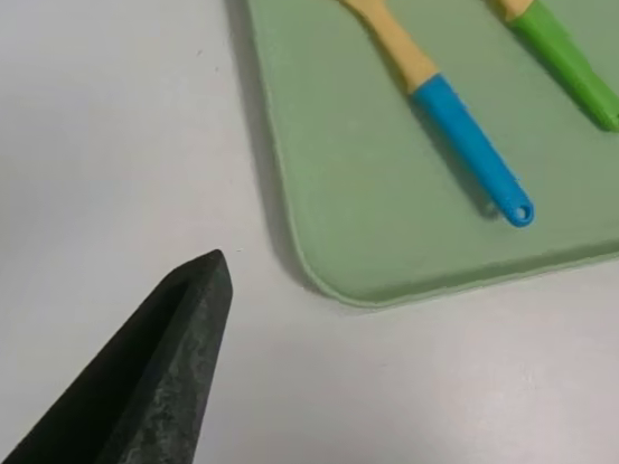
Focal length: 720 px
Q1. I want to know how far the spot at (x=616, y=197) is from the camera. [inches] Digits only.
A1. 13.6

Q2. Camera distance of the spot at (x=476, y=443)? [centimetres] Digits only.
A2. 32.1

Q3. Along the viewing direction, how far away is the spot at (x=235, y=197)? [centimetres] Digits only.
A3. 30.9

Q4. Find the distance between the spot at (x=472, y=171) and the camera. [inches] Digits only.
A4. 12.4

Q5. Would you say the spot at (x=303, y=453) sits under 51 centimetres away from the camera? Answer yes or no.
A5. Yes

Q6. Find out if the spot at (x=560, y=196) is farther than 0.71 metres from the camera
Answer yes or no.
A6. No

